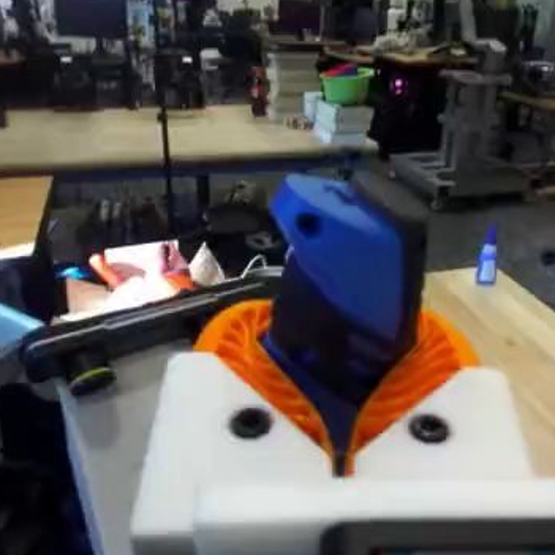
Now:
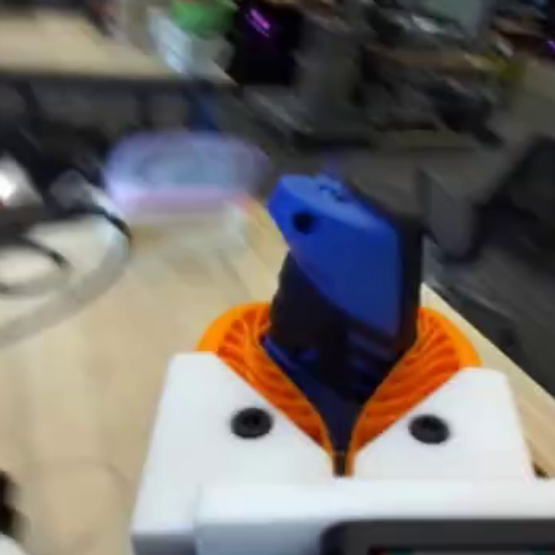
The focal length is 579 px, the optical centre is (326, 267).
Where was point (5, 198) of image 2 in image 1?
[203, 281]
